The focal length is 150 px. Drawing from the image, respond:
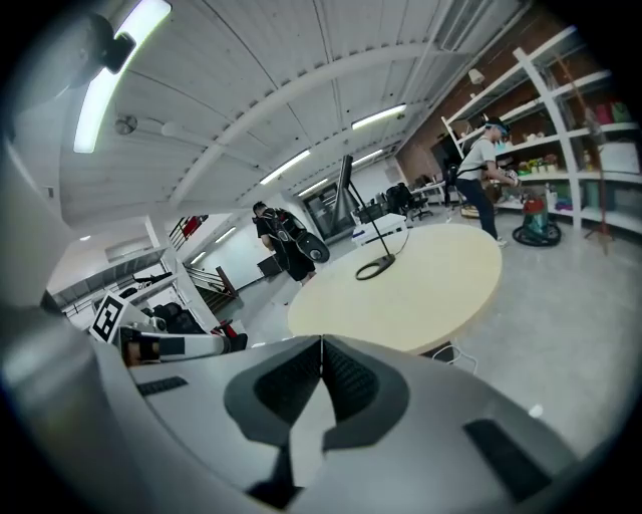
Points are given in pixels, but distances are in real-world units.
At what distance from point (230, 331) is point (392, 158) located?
6455 millimetres

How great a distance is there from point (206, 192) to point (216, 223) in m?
1.66

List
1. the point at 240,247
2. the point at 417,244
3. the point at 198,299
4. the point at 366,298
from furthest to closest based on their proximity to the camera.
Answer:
the point at 240,247 → the point at 198,299 → the point at 417,244 → the point at 366,298

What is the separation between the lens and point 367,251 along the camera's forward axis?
1.00 meters

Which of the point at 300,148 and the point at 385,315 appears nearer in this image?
the point at 385,315

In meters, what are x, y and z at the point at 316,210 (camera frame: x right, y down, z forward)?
(-0.265, -1.782, 5.007)

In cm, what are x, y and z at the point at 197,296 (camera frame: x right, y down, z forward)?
(-186.9, 50.5, 180.7)

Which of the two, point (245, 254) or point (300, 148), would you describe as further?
point (245, 254)

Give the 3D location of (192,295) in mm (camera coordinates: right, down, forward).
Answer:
(-1970, 498, 1802)

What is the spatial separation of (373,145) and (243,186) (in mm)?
4253

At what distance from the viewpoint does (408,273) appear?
49.1cm

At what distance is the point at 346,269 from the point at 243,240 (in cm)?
457.7

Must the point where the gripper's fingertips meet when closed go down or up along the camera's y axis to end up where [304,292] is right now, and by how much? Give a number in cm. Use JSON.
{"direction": "down", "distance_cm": 11.9}

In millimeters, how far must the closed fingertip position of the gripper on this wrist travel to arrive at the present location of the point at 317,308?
502

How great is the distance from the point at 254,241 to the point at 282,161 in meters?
2.50

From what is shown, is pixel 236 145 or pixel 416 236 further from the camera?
pixel 236 145

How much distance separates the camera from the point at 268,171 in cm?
320.9

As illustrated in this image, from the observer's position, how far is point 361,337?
13.38 inches

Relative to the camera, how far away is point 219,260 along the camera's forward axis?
4680mm

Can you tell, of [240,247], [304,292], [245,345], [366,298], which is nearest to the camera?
[366,298]

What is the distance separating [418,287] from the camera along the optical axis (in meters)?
0.40

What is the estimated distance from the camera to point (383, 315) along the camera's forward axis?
37.2 cm

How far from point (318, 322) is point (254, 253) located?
462.3 cm

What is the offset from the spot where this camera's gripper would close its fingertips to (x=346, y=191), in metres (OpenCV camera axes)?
(0.099, -0.346, 0.479)

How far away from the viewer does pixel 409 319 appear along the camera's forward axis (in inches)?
12.31

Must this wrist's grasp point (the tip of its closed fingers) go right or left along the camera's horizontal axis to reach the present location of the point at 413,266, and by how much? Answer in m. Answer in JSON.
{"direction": "right", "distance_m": 0.340}

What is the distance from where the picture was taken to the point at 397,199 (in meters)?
3.02
